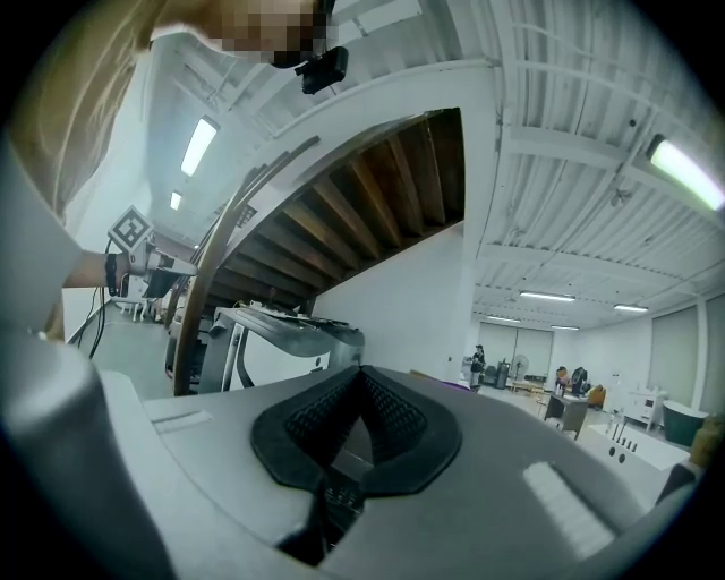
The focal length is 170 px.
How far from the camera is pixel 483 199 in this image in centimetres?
119.1

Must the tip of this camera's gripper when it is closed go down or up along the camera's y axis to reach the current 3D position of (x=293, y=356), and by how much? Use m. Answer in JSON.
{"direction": "down", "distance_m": 0.282}

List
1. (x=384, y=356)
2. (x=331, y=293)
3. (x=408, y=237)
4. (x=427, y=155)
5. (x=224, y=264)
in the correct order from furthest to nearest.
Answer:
(x=331, y=293) → (x=408, y=237) → (x=384, y=356) → (x=224, y=264) → (x=427, y=155)

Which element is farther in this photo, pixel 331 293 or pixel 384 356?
pixel 331 293

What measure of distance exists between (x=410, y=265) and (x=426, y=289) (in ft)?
1.048

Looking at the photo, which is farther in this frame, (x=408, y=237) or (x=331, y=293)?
(x=331, y=293)

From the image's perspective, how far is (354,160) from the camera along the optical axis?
949 millimetres

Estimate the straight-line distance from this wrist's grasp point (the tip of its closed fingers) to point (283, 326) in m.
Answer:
0.816

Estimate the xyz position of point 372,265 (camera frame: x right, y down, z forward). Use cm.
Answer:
(11.9, -21.4, 201.6)

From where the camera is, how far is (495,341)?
4.514 metres

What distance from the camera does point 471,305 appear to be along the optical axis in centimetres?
221.7

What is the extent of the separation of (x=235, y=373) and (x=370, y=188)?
1423mm

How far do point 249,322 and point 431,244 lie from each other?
5.981ft

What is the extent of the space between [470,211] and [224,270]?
2.461 m

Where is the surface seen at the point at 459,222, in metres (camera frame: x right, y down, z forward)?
(1.082, -0.680, 1.699)

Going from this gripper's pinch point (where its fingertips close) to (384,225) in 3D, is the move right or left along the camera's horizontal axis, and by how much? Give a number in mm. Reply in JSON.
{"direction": "right", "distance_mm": 219}

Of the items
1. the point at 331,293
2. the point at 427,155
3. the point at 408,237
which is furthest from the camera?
the point at 331,293

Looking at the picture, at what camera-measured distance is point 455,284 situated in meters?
1.631

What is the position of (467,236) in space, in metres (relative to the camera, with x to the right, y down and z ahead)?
(1.191, -0.538, 1.728)

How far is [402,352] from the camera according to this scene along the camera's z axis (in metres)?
1.628

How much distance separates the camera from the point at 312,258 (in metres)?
1.669

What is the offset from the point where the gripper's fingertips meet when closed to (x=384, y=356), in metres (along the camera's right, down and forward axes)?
(0.240, 0.700, 1.580)

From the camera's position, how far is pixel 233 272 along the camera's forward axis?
155.8 centimetres

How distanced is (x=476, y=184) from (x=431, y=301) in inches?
45.08

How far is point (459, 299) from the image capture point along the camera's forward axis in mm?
1615

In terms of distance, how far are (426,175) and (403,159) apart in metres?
0.253

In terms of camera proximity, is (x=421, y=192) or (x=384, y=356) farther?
(x=384, y=356)
